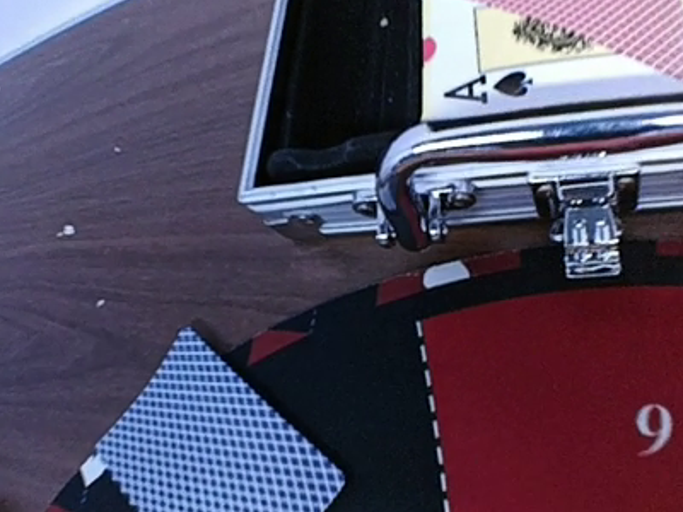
- greater camera distance (pixel column 94, row 79, pixel column 615, row 299): pixel column 94, row 79
- pixel column 535, row 430 distance to camera (centimeters): 14.5
- pixel column 412, row 118 distance from lens (centimeters): 17.9
- foreground pick, pixel column 48, row 451 vs pixel column 627, row 328: pixel column 627, row 328
- pixel column 390, row 502 observed depth (centimeters): 15.3
- distance pixel column 627, row 328 to pixel column 390, row 502 (centimeters): 8.1
